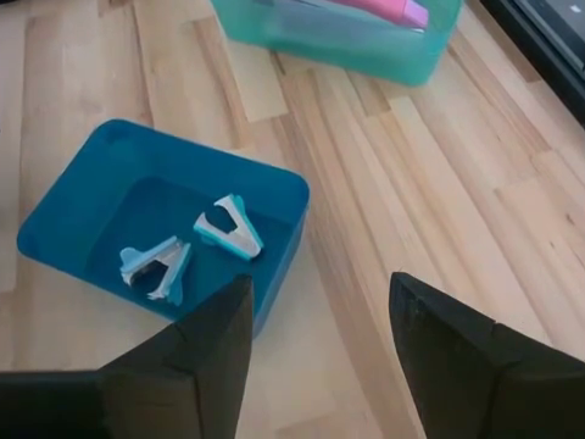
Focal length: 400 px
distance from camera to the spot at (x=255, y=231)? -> Approx. 32.3cm
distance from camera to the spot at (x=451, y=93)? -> Approx. 39.1cm
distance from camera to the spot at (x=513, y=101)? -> Approx. 38.2cm
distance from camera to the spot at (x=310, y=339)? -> Approx. 29.4cm
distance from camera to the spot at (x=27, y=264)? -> Approx. 33.8cm
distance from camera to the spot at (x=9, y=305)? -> Approx. 32.2cm
